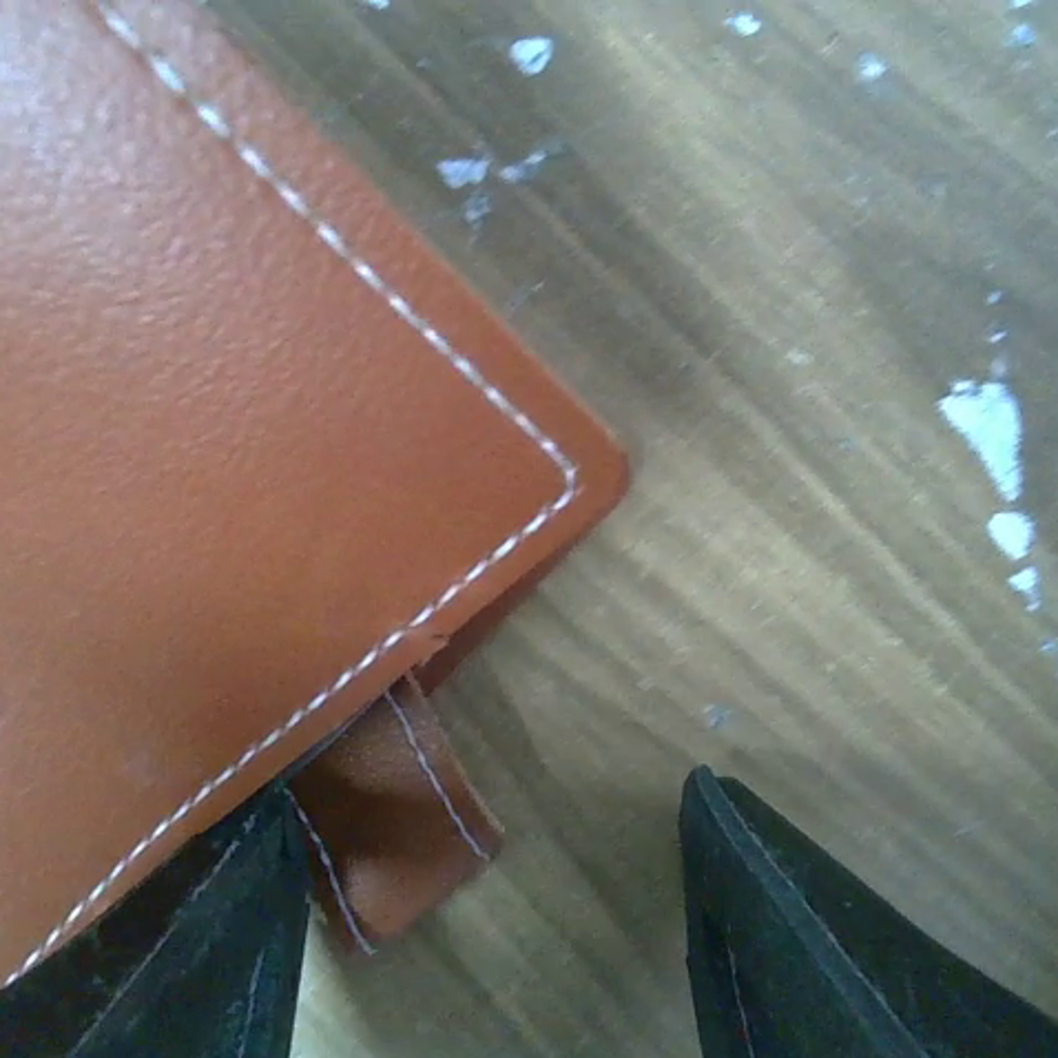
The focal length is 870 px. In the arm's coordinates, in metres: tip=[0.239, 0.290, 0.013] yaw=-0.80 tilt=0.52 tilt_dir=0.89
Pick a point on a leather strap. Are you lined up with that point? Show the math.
Leather strap: at (401, 831)
Spot straight below the gripper: (494, 832)
Gap right in the picture ≈ -0.009 m
Gap up in the picture ≈ 0.002 m
Picture right, in the arm's axes = (cos(yaw), sin(yaw)) = (cos(-0.80), sin(-0.80)) = (0.697, -0.717)
Picture up, in the arm's axes = (-sin(yaw), cos(yaw)) = (0.717, 0.697)
Move = gap right · picture right + gap up · picture up = -0.009 · (0.697, -0.717) + 0.002 · (0.717, 0.697) = (-0.005, 0.008) m
New position = tip + move = (0.239, 0.290) + (-0.005, 0.008) = (0.234, 0.298) m
Length of the move = √((-0.005)² + 0.008²) = 0.009 m
Lined up (within 0.02 m)? 0.009 < 0.02, so yes
